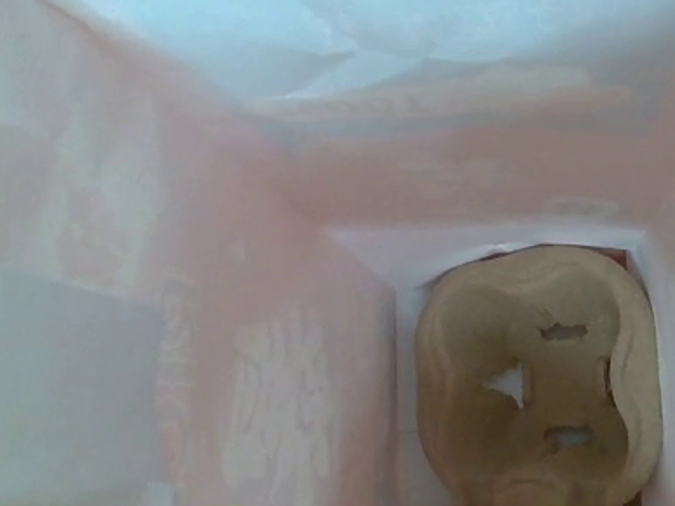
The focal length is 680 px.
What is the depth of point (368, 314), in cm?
26.7
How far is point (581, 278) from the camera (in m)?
0.265
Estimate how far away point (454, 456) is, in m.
0.291
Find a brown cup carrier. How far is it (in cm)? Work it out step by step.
Pixel: (555, 313)
Opposite edges: (442, 479), (650, 475)
Size in pixels = √((650 − 442)² + (479 − 475)²) = 208 px
Actual size ≈ 8.5 cm
Distance from the camera = focal length × actual size / size in pixels = 680 × 8.5 / 208 = 27.8 cm
